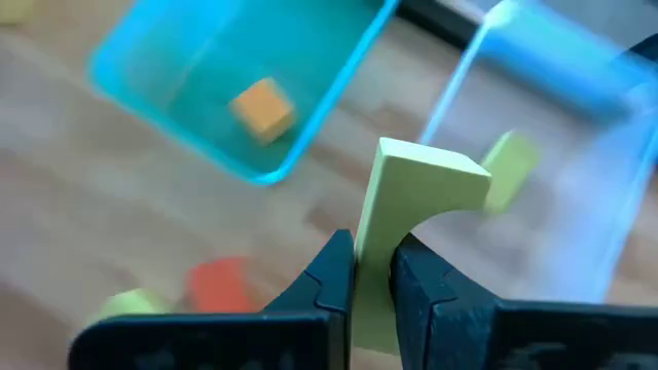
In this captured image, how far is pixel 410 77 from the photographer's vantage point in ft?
0.888

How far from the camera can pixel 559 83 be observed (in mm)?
262

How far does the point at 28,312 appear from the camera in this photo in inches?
8.72

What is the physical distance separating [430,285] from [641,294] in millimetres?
287

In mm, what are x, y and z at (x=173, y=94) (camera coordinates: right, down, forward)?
(-125, -71, 255)

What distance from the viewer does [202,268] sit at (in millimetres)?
220

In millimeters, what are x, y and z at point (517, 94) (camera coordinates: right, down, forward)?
(149, -76, 272)

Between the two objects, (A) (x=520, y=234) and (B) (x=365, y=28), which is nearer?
(A) (x=520, y=234)

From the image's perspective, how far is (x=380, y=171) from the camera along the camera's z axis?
79 mm

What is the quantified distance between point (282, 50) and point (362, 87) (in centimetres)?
7.1

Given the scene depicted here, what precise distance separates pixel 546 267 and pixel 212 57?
30.5cm

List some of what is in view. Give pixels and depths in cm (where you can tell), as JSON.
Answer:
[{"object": "clear bin", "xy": [577, 154]}, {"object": "teal bin", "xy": [309, 123], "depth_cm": 25.9}, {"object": "orange cube", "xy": [259, 108], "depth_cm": 22.5}, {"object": "light green block", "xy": [411, 210], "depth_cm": 8.2}]

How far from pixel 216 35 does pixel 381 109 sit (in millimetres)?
145

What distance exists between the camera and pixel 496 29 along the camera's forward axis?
23.7cm

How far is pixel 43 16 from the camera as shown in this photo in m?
0.259

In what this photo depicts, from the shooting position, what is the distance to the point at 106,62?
0.817ft
